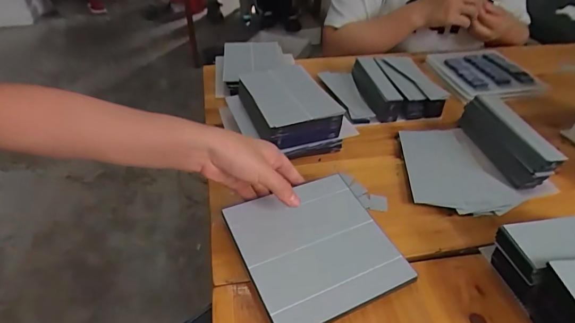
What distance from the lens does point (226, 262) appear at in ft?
1.31

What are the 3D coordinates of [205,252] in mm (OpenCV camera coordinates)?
(-289, 322, 1335)

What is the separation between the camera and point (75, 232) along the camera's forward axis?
4.818 ft

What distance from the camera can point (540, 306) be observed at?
1.139ft

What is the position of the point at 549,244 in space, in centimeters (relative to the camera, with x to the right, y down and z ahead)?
(25.8, 8.2, 37.1)

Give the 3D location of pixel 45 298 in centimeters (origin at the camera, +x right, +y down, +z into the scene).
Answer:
(-78.1, 44.4, 122.1)

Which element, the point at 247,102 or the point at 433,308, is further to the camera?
the point at 247,102

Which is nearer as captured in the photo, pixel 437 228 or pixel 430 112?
pixel 437 228

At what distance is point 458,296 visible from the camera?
38.2 cm

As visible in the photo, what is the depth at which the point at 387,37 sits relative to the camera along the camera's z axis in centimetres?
85.3

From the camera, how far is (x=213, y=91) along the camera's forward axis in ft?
2.25

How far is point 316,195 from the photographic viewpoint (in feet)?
1.47

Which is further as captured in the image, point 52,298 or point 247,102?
point 52,298

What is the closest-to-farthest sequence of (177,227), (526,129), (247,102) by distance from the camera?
(526,129)
(247,102)
(177,227)

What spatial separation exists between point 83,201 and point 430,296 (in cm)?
158.9

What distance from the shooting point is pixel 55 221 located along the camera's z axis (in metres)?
1.56

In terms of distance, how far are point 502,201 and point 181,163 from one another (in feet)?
1.26

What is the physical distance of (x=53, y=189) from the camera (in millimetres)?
1687

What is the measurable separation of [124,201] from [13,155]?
62.0 centimetres

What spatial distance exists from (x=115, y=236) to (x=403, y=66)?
1.25m

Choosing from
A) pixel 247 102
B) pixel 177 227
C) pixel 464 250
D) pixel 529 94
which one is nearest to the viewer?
pixel 464 250

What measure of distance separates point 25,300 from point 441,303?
132.5 cm

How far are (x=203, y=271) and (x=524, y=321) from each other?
3.403 feet
